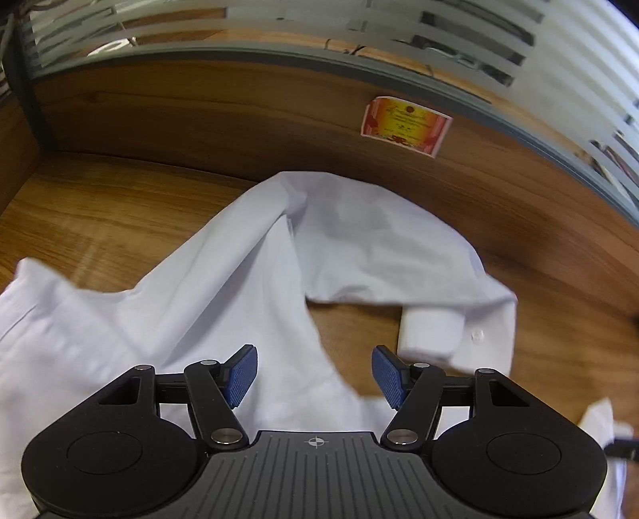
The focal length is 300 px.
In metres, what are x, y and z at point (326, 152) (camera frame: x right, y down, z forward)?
(0.006, -0.103, 0.238)

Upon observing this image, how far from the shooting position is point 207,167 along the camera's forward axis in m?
0.280

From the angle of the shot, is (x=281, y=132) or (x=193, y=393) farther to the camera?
(x=281, y=132)

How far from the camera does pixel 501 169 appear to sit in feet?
0.671

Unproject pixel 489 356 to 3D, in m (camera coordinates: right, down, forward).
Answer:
(0.120, 0.057, 0.182)

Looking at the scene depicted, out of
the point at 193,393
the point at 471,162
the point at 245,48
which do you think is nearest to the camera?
the point at 193,393

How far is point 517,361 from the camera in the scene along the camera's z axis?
239 millimetres

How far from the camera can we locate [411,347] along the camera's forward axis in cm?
18.4

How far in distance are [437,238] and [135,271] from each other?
0.253 m

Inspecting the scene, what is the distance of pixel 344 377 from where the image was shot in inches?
8.40

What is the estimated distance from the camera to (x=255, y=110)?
0.215 metres

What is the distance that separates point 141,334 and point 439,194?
0.263 meters

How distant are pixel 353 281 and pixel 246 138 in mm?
157

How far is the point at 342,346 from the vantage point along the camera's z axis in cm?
22.5

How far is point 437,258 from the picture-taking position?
20.8 cm

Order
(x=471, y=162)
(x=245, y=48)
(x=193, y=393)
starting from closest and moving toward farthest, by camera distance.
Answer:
(x=193, y=393), (x=245, y=48), (x=471, y=162)

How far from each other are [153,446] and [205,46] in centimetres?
25.0

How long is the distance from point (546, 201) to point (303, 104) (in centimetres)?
23.1

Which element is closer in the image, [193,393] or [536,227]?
[193,393]

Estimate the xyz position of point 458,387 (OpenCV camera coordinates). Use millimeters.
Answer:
(46, 37, 86)

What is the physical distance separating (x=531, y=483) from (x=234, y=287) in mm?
198

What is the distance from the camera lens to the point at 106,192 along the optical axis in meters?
0.264
